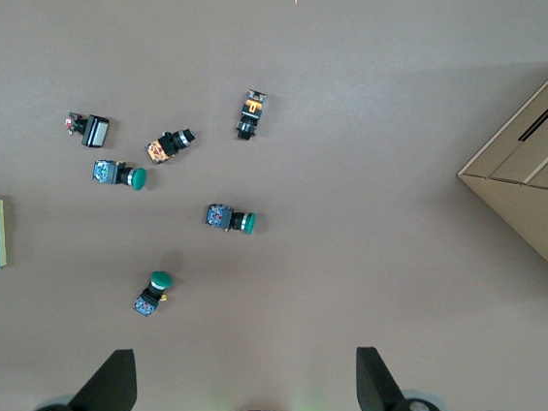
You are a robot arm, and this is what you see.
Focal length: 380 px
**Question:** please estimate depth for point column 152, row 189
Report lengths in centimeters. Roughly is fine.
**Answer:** 64 cm

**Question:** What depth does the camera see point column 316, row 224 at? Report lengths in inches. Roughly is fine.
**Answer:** 26 in

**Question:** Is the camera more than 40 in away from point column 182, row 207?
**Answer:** No

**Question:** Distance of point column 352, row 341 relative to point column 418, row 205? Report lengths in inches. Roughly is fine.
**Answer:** 11 in

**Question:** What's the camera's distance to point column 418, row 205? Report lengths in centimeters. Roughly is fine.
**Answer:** 64 cm

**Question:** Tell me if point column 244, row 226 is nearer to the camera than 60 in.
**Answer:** Yes

